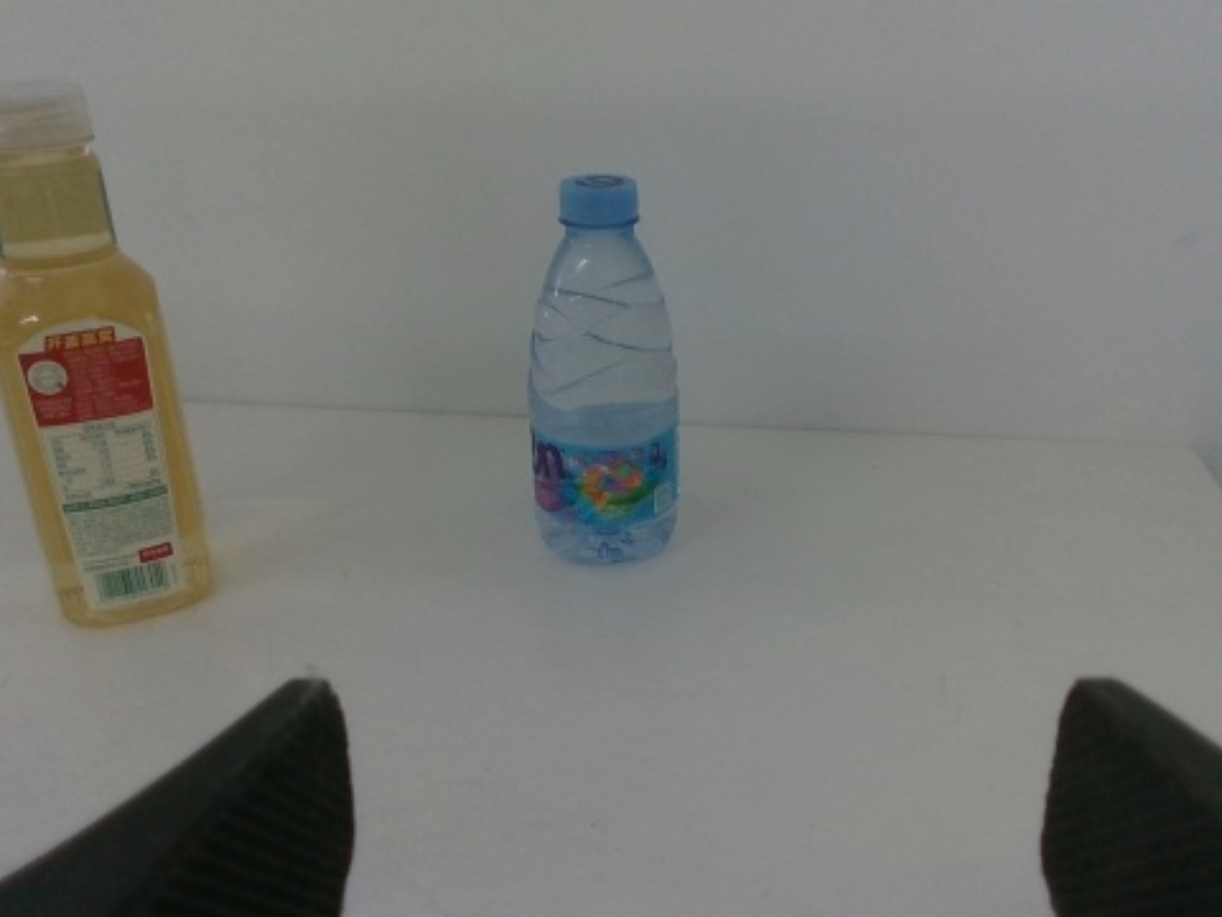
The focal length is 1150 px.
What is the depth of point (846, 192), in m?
0.581
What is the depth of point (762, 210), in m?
0.591
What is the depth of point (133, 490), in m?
0.446
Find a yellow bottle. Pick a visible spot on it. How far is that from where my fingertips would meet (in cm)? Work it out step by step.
Where the fingertips would meet: pixel (704, 764), depth ≈ 11.9 cm
Yellow bottle: pixel (87, 383), depth ≈ 42.1 cm
Ahead = object depth - fingertip depth = 42.1 - 11.9 = 30.2 cm
Right of the fingertips ≈ -20.7 cm
Down from the fingertips ≈ -5.9 cm
Straight-line distance = sqrt(ahead^2 + right^2 + down^2) = sqrt(30.2^2 + (-20.7)^2 + (-5.9)^2) = 37.1 cm
